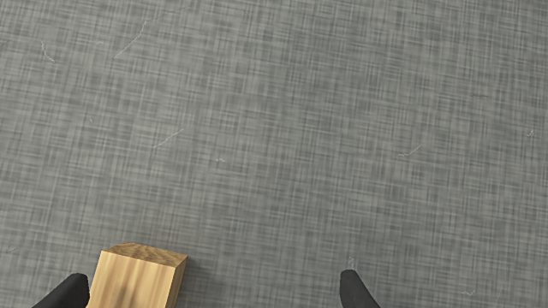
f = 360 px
- how far forward must the claw go to be level with point column 408, row 174
A rough figure will do.
- 6 centimeters along the approach axis.
- In the left-right direction, how far is the block at column 137, row 277 from the fingers? A rough figure will do.
- Something like 3 centimeters left.
- Where is point column 74, row 145 vertically relative to where my hand is pointing, in the wrist camera image? A rough figure will do.
- Looks like 4 centimeters up.
- Would the jaws have to travel up or down in the wrist-cam image to be aimed directly at point column 354, row 37?
- In the picture, up.
- Point column 408, row 174, left or right of the fingertips, and how much? A rough figure will do.
- Something like 9 centimeters right.
- How far to the left or right of where the gripper is pointing is point column 74, row 145? A rough figure will do.
- Something like 7 centimeters left.
- Should the hand be moved left or right to match up with point column 354, row 37?
- Right, as far as I can tell.
- In the tool frame, what's the up-or-down component of the offset to point column 408, row 174 from the tool axis? A rough figure will do.
- Shift 2 centimeters up to line up.
